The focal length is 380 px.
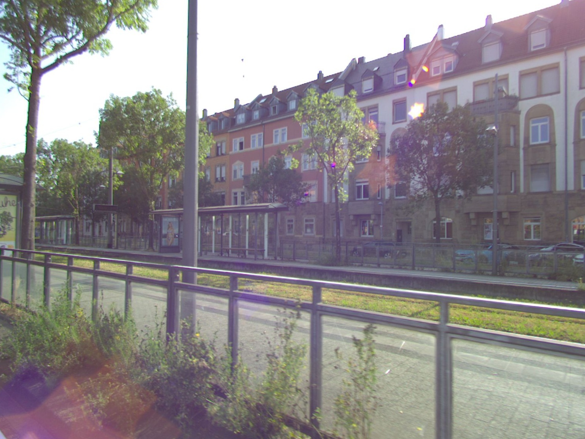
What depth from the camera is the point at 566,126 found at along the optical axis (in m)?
28.4

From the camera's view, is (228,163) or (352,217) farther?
(228,163)

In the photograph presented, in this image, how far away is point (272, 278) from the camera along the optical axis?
13.4 metres

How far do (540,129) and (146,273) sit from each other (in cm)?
2967

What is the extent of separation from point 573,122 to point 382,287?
83.6ft

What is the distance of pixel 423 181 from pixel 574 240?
11.1m

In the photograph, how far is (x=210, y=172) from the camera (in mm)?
52959

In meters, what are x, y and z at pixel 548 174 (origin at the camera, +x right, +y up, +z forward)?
(18.74, 3.23, 29.17)

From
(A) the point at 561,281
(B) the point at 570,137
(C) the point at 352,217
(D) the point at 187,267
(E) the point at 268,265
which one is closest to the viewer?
(A) the point at 561,281

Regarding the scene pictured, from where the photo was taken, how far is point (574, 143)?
28.0 metres

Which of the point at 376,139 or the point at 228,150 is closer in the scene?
the point at 376,139

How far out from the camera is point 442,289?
10794mm

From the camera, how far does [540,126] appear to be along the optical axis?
29.7 meters

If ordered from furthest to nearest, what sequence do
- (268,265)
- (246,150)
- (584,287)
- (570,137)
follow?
1. (246,150)
2. (570,137)
3. (268,265)
4. (584,287)

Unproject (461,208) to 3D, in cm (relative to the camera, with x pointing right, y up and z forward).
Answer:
(1394, 89, 3251)

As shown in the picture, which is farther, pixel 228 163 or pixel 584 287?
pixel 228 163

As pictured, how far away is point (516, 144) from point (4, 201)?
3229cm

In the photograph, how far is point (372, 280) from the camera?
1211 cm

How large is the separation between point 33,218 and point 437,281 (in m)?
9.92

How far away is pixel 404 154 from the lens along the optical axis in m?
27.9

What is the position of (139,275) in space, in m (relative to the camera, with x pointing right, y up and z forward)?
(-5.62, -2.00, 13.70)

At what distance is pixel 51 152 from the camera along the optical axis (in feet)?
101

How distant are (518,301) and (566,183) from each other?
24.1 metres
